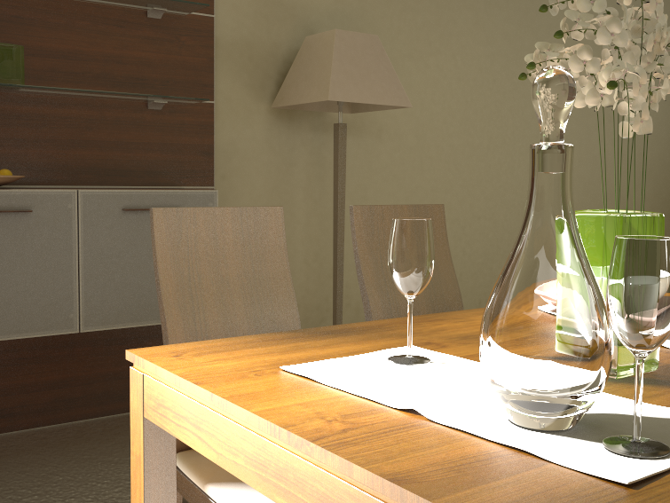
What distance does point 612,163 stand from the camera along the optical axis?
5.66 metres

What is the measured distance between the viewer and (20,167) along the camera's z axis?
3254 millimetres

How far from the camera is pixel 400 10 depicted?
14.5ft

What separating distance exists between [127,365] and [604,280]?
110 inches

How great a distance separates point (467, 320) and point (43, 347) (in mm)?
2298

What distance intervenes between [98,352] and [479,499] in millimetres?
3028

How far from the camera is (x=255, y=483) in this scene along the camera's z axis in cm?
101

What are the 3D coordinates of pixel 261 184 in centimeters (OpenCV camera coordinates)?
(-37, -34, 398)

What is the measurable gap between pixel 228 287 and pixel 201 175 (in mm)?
1955

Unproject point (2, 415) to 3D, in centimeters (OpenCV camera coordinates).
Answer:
(-140, 69, 329)

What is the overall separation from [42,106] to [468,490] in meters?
2.99

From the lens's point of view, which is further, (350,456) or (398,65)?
(398,65)

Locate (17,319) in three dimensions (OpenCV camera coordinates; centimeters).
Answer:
(-120, 26, 297)

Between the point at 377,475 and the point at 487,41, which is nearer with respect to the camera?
the point at 377,475

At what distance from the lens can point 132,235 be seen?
10.5 feet

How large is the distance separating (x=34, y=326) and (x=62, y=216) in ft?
1.44

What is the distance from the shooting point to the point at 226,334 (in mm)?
1840

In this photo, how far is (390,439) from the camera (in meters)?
0.90

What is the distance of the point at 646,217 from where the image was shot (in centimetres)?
120

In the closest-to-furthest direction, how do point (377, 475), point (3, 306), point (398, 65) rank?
point (377, 475)
point (3, 306)
point (398, 65)

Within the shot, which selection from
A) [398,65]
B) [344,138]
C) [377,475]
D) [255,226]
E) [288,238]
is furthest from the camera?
[398,65]

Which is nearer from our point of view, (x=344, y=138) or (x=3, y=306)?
(x=3, y=306)

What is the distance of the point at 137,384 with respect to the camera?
1.33 m
